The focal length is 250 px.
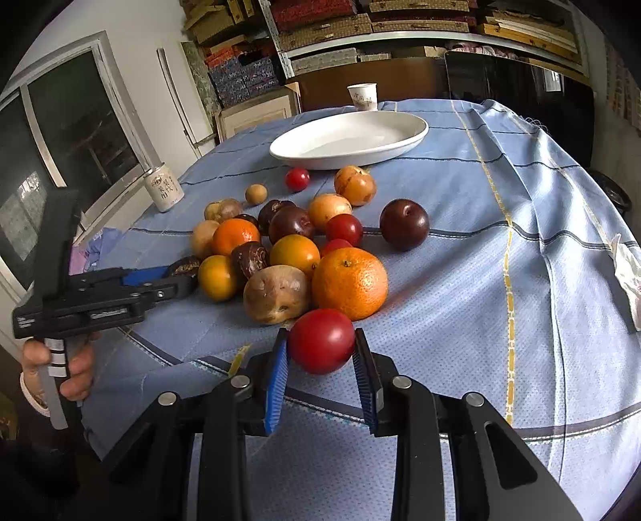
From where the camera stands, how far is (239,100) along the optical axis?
1380mm

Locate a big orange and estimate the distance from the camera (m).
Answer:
(349,282), 0.137 m

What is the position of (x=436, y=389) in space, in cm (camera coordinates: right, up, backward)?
(6.1, -6.2, -11.2)

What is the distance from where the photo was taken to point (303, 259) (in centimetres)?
17.1

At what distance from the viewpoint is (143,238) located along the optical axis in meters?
0.365

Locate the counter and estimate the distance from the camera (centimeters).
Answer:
(460,281), 14.9 centimeters

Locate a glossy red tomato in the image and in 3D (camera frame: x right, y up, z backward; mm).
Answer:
[320,346], at (-1, -32, -106)

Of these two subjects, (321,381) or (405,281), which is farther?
(405,281)

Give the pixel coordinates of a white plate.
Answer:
[417, 133]

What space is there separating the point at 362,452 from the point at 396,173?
0.948 feet

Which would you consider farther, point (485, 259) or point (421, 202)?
point (421, 202)

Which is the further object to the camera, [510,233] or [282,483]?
[510,233]

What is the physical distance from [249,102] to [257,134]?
3.214 feet

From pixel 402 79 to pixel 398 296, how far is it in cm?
139.5

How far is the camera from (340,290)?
5.40 inches

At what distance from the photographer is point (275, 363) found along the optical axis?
8.7 centimetres

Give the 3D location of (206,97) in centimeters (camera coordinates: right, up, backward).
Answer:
(-84.1, 126.7, -130.1)

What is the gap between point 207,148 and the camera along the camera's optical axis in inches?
57.68

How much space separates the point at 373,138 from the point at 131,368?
0.453 metres

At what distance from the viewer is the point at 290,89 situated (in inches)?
45.71

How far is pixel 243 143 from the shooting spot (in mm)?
602
